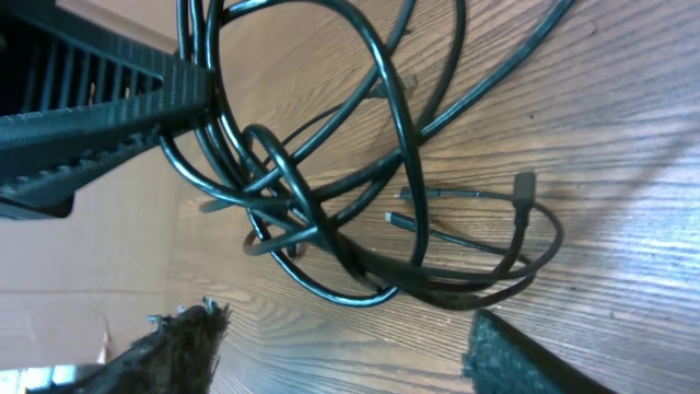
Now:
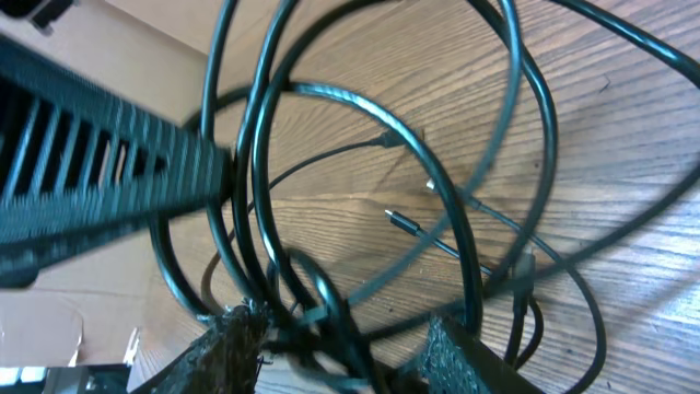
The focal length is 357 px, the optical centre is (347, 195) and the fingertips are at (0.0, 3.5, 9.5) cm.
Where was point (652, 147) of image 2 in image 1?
[641, 84]
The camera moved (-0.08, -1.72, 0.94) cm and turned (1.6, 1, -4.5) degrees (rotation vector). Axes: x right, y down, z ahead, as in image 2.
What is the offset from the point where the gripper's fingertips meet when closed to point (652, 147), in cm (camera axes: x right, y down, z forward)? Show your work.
Match in image 1: (641, 84)
Lens distortion: small
Without the rotation = (641, 84) rotated by (-1.6, -1, 4.5) degrees = (636, 119)
Shift in y = 119 - 147 = -28 px
Pixels from centre = 119 - 195 = -76 px
Depth = (focal length × move down - pixels from centre × move ahead) / shift = (357 × (-1.72) - (-76) × 0.94) / (-28) = (-614.04 - (-71.44)) / (-28) = -542.6 / (-28) = 19.4 cm
Right of the camera ≈ 16.8 cm
Down from the camera ≈ -2.6 cm
Offset = (right, down, depth) - fingertips = (16.8, -2.6, 19.4) - (0.0, 3.5, 9.5) = (16.8, -6.1, 9.9) cm
Between the fingers? no
